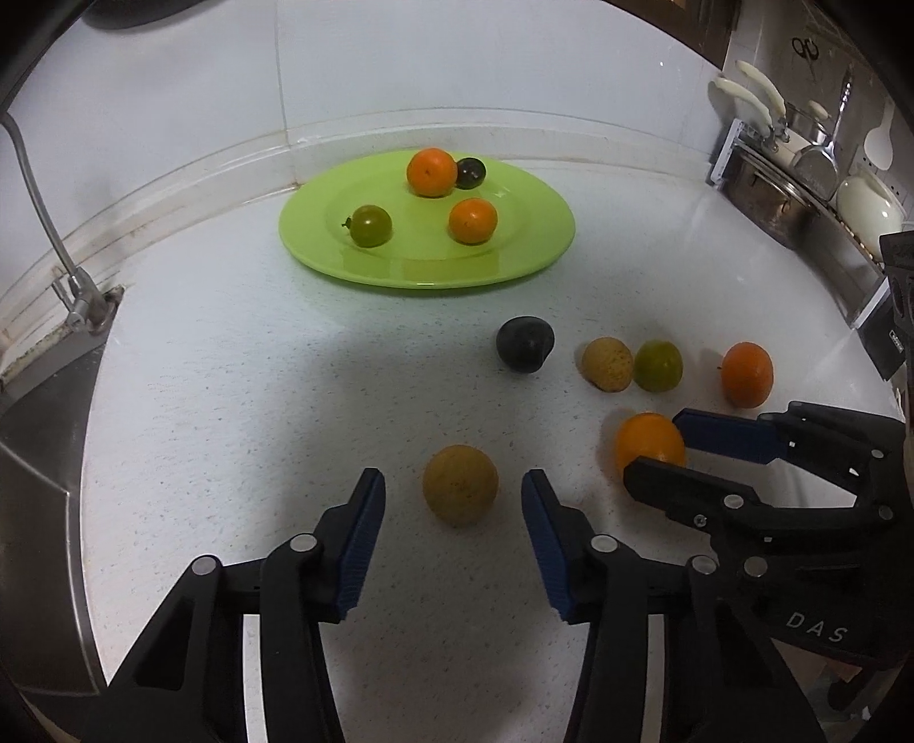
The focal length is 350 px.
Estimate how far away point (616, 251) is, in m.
0.244
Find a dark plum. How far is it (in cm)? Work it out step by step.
Pixel: (524, 344)
Edges: (507, 367), (539, 317)
Size in the image = √((539 − 507)² + (367 − 317)²) = 59 px
True size ≈ 2.8 cm
Depth = focal length × true size / size in the image = 350 × 2.8 / 59 = 16.6 cm
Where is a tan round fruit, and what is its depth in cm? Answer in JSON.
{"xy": [460, 484], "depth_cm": 11.4}
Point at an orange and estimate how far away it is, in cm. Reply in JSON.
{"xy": [649, 439], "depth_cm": 12.3}
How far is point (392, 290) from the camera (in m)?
0.196
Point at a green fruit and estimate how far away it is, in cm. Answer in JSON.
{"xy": [658, 366], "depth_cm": 15.5}
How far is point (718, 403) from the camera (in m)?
0.169
